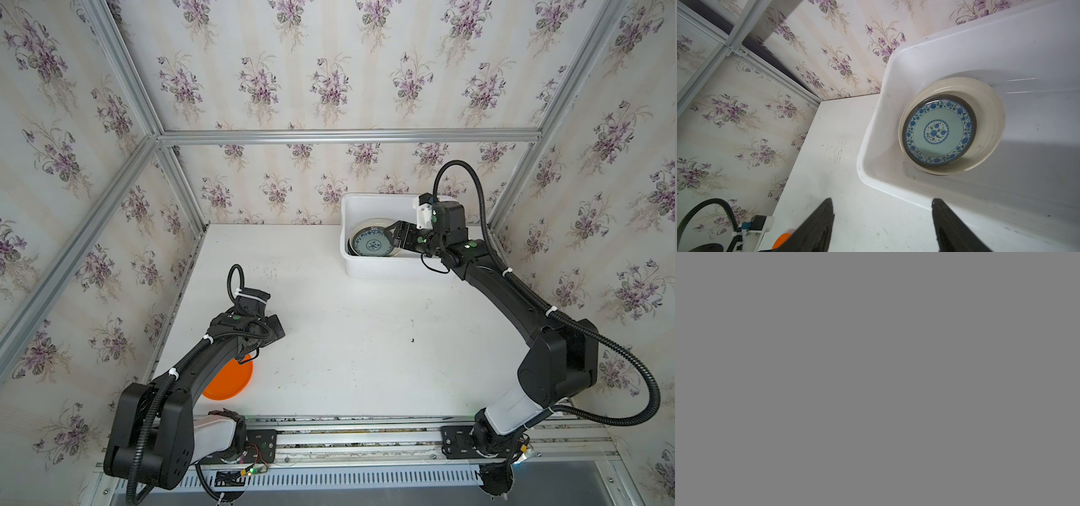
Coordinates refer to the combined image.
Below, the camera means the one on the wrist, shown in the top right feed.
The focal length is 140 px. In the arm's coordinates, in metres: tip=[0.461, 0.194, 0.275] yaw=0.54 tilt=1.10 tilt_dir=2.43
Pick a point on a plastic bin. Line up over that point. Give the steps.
Plastic bin: pixel (873, 122)
Going straight down, the gripper lands at: (946, 211)
Offset right in the image ≈ -0.086 m
Offset up in the image ≈ 0.153 m
Image right, in the arm's axes = (cos(yaw), sin(yaw)) = (cos(0.54), sin(0.54)) = (0.858, 0.514)
Image up, in the arm's axes = (-sin(yaw), cos(yaw)) = (-0.514, 0.858)
Move = offset right × image right + offset up × image up = -0.086 × (0.858, 0.514) + 0.153 × (-0.514, 0.858) = (-0.152, 0.087) m
New position = tip + move = (0.461, 0.194) + (-0.152, 0.087) = (0.309, 0.281) m
Distance to move = √((-0.152)² + 0.087²) = 0.175 m
Already lined up (within 0.02 m)? 0.175 ≥ 0.02, so no
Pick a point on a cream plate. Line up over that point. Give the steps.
Cream plate: pixel (990, 130)
Going straight down, the gripper lands at: (946, 211)
Offset right in the image ≈ 0.109 m
Offset up in the image ≈ 0.108 m
Image right, in the arm's axes = (cos(yaw), sin(yaw)) = (cos(0.54), sin(0.54)) = (0.858, 0.514)
Image up, in the arm's axes = (-sin(yaw), cos(yaw)) = (-0.514, 0.858)
Move = offset right × image right + offset up × image up = 0.109 × (0.858, 0.514) + 0.108 × (-0.514, 0.858) = (0.038, 0.149) m
New position = tip + move = (0.461, 0.194) + (0.038, 0.149) = (0.499, 0.343) m
Distance to move = √(0.038² + 0.149²) = 0.154 m
Already lined up (within 0.02 m)? 0.154 ≥ 0.02, so no
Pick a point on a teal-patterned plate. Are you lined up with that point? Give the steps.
Teal-patterned plate: pixel (937, 130)
Going straight down, the gripper lands at: (946, 211)
Offset right in the image ≈ 0.024 m (measured in the arm's xy plane; from this camera angle, the point appears left of the landing spot)
Offset up in the image ≈ 0.139 m
Image right, in the arm's axes = (cos(yaw), sin(yaw)) = (cos(0.54), sin(0.54)) = (0.858, 0.514)
Image up, in the arm's axes = (-sin(yaw), cos(yaw)) = (-0.514, 0.858)
Move = offset right × image right + offset up × image up = 0.024 × (0.858, 0.514) + 0.139 × (-0.514, 0.858) = (-0.051, 0.132) m
New position = tip + move = (0.461, 0.194) + (-0.051, 0.132) = (0.410, 0.326) m
Distance to move = √((-0.051)² + 0.132²) = 0.142 m
Lined up (within 0.02 m)? 0.142 ≥ 0.02, so no
